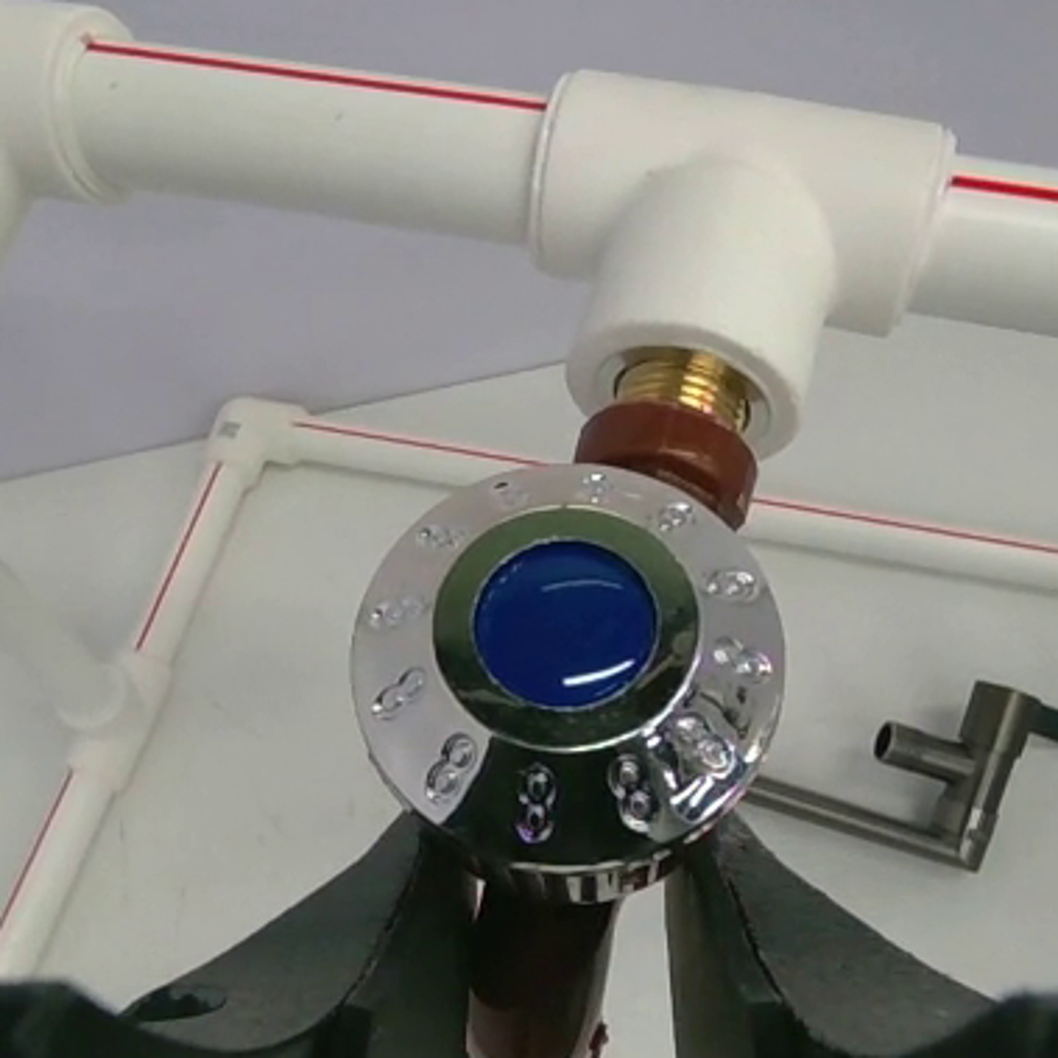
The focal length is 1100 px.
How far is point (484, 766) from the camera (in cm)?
9.3
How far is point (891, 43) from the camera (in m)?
0.518
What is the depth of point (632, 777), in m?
0.092
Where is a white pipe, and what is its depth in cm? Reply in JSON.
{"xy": [180, 121], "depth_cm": 19.2}
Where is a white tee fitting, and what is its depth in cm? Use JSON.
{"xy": [732, 219], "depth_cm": 16.6}
